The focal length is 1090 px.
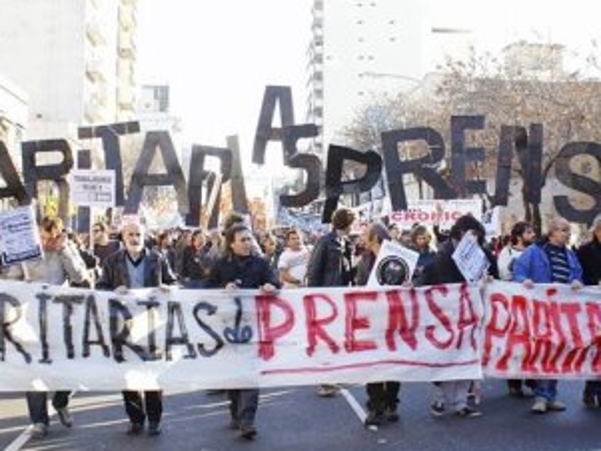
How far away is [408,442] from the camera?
906cm

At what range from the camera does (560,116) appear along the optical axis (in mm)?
38744

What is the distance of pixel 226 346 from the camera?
9795 millimetres

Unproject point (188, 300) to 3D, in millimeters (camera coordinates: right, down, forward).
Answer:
(-997, 667, 9825)

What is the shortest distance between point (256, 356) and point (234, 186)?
593cm

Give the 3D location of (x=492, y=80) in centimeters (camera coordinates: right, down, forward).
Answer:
(729, -550, 4132)

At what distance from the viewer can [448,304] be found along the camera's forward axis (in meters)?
10.4

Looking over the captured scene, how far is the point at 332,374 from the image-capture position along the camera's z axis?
392 inches

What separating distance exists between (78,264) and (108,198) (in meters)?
5.63

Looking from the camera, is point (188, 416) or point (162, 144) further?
point (162, 144)

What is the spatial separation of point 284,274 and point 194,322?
3.69 metres

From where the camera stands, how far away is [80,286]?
10.3 m

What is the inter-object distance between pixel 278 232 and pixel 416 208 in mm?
6980

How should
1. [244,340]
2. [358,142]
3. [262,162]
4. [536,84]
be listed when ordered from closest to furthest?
1. [244,340]
2. [262,162]
3. [536,84]
4. [358,142]

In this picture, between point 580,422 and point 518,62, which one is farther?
point 518,62

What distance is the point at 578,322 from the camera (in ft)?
35.4

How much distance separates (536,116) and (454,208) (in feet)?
61.7

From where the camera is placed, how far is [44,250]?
10203 millimetres

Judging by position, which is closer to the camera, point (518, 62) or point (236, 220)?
point (236, 220)

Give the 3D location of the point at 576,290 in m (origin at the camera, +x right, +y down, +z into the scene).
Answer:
(2.74, 0.64, 10.85)

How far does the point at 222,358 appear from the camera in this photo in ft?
32.0

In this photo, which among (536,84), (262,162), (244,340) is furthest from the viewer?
(536,84)

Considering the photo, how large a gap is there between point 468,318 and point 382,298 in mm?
881
